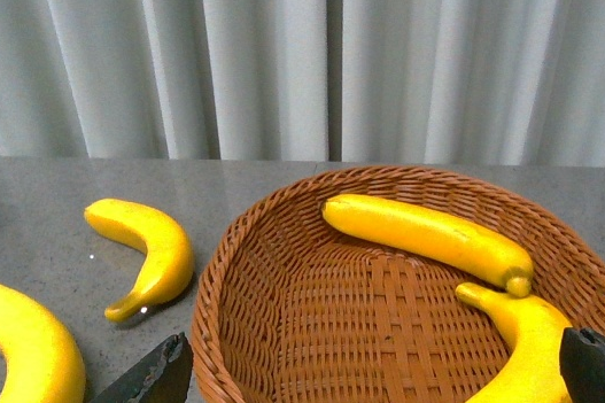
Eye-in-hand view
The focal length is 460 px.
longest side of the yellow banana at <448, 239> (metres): 0.175
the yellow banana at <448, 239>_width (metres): 0.038
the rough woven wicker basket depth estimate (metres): 0.307
